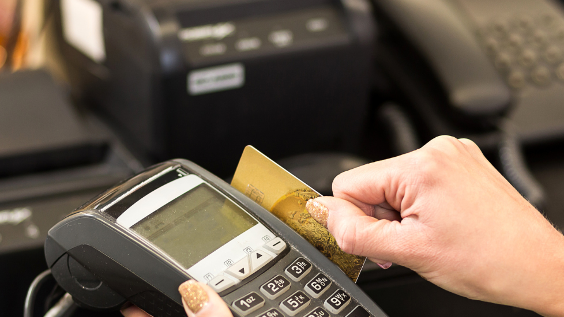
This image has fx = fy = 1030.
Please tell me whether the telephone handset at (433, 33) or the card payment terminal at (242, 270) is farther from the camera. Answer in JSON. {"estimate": "telephone handset"}
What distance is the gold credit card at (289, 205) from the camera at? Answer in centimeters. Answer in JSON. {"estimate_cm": 49.6}
